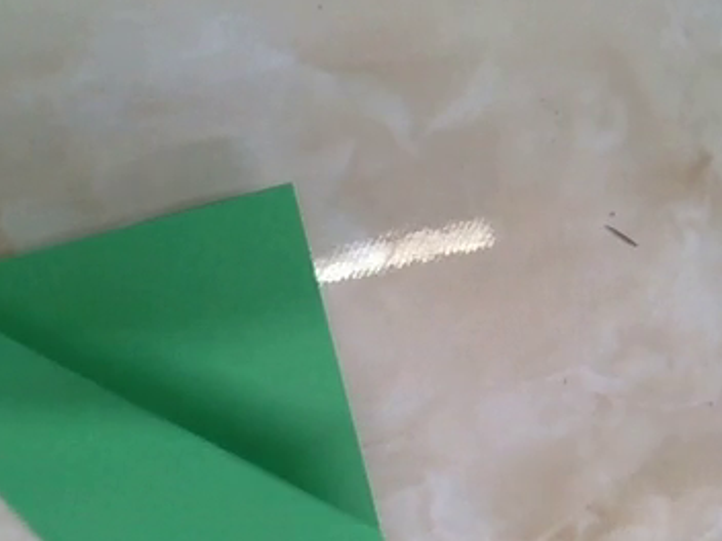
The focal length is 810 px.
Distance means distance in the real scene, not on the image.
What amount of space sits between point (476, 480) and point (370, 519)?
0.03m

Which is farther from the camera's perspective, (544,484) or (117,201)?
(544,484)

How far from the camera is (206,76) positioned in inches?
5.95

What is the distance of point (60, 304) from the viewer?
0.464ft

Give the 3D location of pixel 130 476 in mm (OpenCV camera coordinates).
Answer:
(-42, 38, 145)

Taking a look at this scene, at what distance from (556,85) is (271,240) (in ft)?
0.24

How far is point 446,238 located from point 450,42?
4.0 centimetres

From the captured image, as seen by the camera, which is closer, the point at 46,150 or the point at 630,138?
the point at 46,150

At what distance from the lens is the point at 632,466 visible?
0.19 metres

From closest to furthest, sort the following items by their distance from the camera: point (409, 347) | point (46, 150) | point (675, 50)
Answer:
point (46, 150) → point (409, 347) → point (675, 50)

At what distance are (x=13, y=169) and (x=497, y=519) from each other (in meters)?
0.12

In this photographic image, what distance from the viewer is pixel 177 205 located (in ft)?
0.49

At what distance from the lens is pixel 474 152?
171mm

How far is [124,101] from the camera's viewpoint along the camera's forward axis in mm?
146

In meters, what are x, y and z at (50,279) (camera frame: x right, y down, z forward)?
(-0.055, 0.002, 0.141)

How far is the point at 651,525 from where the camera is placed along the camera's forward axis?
191 millimetres

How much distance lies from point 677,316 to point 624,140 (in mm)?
44

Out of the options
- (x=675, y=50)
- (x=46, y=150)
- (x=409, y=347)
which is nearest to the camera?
(x=46, y=150)

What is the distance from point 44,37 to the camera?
141 mm

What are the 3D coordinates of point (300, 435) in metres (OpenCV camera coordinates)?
(-0.012, 0.033, 0.157)

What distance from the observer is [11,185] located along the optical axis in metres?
0.14

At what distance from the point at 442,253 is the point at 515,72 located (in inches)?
1.63

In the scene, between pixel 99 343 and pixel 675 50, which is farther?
pixel 675 50
